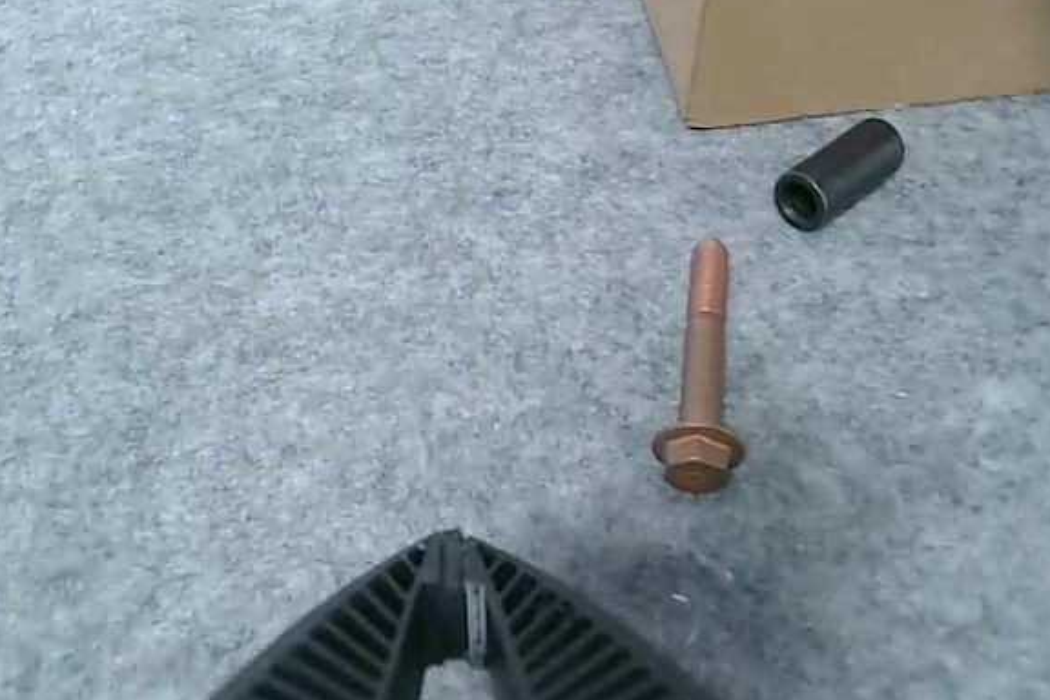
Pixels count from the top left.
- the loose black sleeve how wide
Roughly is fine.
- 2 centimeters.
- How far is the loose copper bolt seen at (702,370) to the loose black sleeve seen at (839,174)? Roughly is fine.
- 7 centimeters.
